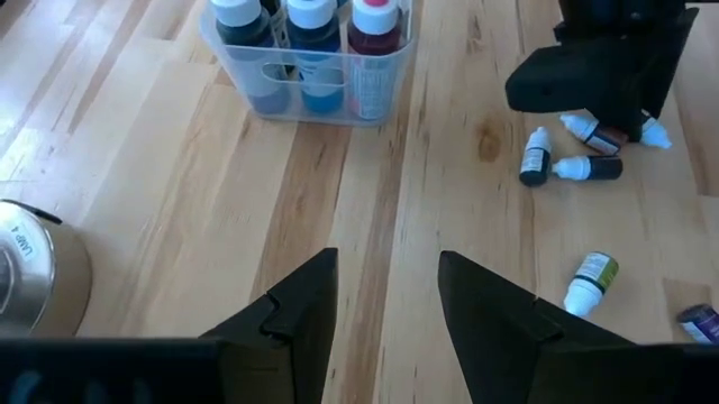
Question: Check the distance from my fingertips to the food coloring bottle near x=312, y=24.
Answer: approx. 6.7 in

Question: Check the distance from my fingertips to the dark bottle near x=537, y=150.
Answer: approx. 8.0 in

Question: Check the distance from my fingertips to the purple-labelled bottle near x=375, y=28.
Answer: approx. 6.5 in

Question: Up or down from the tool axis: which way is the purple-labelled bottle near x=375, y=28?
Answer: up

